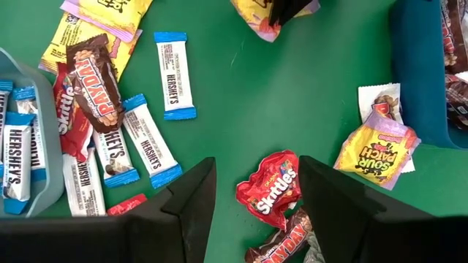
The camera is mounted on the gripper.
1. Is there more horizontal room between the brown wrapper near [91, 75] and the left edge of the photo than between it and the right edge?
No.
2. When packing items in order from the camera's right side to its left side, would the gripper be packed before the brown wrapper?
Yes.
